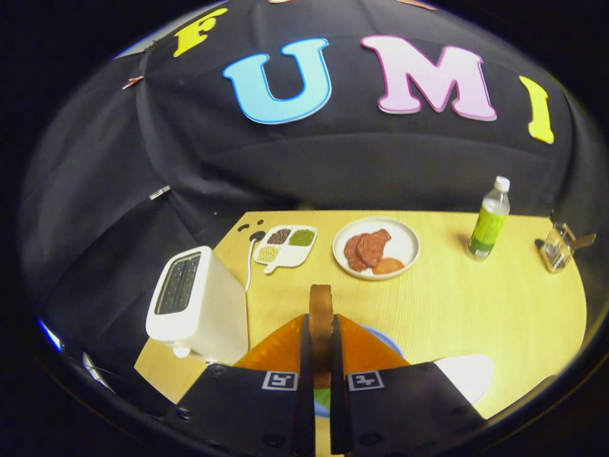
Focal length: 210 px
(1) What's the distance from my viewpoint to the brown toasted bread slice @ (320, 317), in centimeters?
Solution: 12.2 cm
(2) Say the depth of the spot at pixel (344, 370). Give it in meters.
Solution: 0.067 m
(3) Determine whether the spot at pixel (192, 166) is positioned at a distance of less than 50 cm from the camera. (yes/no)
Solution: no
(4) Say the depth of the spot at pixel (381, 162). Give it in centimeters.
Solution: 52.7 cm
